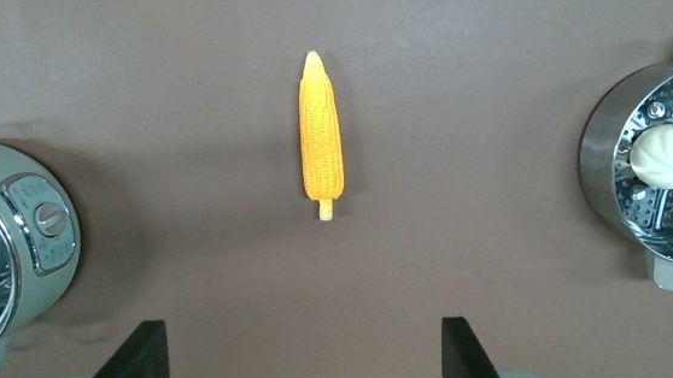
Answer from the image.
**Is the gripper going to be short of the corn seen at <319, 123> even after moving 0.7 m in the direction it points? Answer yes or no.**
No

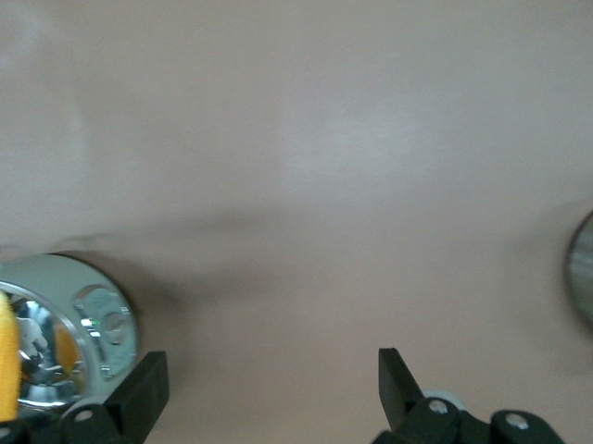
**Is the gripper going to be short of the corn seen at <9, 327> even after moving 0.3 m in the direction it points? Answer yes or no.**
No

